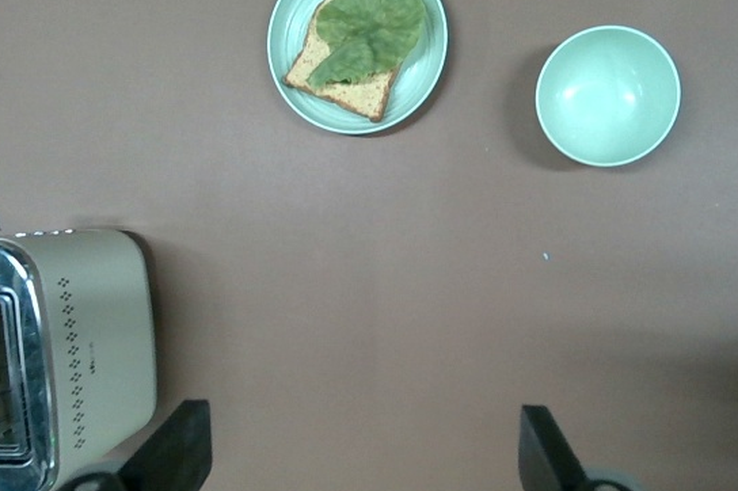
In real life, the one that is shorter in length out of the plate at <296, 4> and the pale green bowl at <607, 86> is the pale green bowl.
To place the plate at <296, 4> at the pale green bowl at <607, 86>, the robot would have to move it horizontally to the right in the image.
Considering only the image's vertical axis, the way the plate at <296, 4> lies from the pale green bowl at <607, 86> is up.
